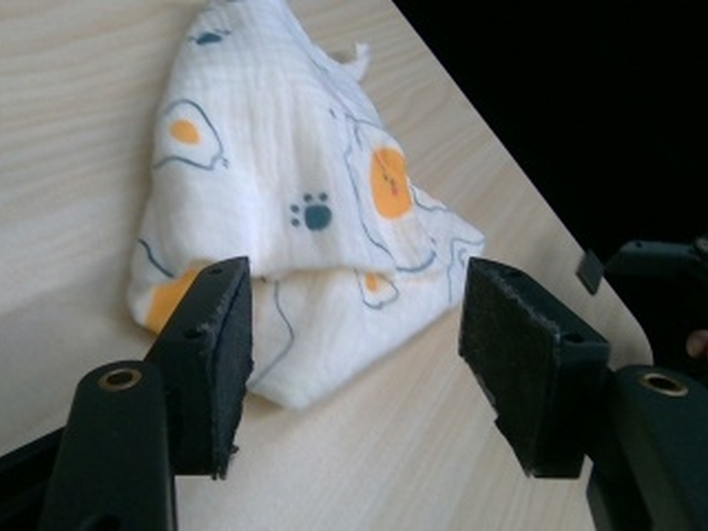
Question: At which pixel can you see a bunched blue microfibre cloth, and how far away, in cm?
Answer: Not in frame

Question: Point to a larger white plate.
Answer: Larger white plate not visible

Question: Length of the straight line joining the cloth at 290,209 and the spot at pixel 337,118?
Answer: Around 4.6 centimetres

